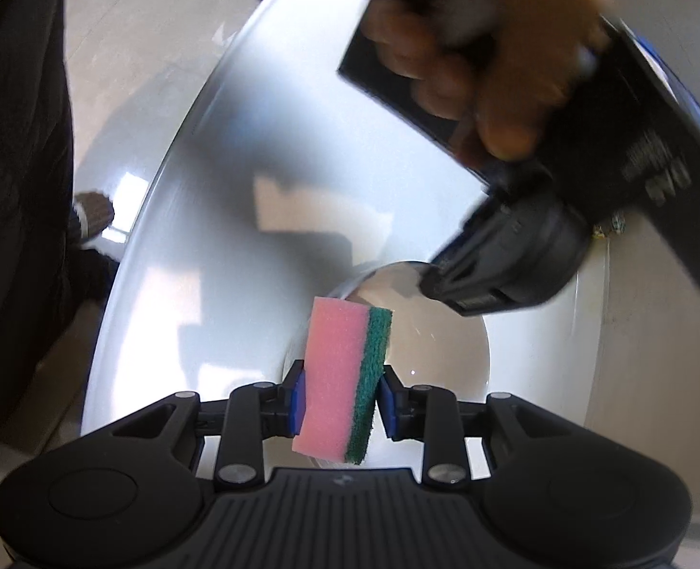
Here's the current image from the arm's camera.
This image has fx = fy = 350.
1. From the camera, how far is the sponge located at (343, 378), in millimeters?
122 millimeters
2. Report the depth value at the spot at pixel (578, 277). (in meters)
0.441 meters
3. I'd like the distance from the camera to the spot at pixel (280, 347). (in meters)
0.229 meters
